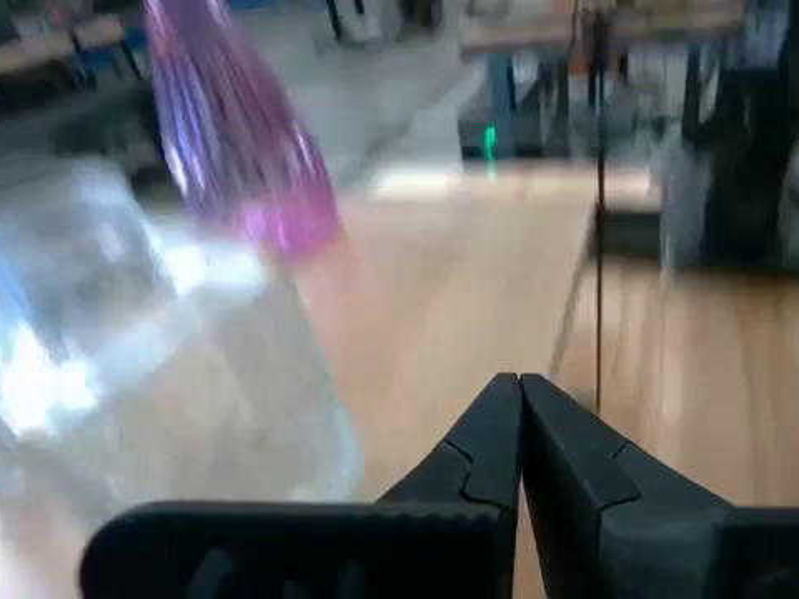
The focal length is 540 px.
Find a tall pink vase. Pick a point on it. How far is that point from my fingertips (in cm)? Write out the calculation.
Where the fingertips would meet: at (524, 398), depth ≈ 11.0 cm
Tall pink vase: at (243, 157), depth ≈ 22.9 cm
Ahead = object depth − fingertip depth = 22.9 − 11.0 = 11.9 cm
Right of the fingertips ≈ -10.8 cm
Down from the fingertips ≈ -8.2 cm
Distance = √(ahead² + right² + down²) = √(11.9² + (-10.8)² + (-8.2)²) = 18.0 cm
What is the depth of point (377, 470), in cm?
14.5
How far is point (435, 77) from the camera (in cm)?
435.2
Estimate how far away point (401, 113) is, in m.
3.71
